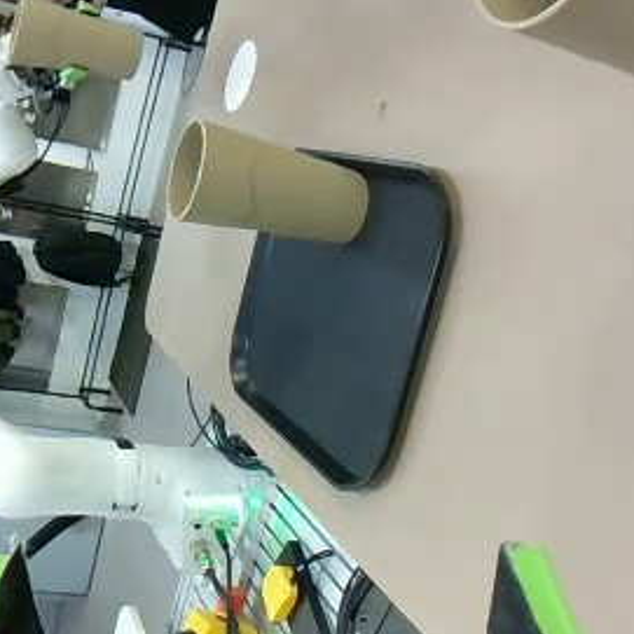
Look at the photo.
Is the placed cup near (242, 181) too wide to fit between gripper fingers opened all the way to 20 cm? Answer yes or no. No.
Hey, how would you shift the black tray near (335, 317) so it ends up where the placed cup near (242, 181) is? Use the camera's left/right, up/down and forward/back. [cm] Left 8.3 cm / up 10.5 cm / back 8.5 cm.
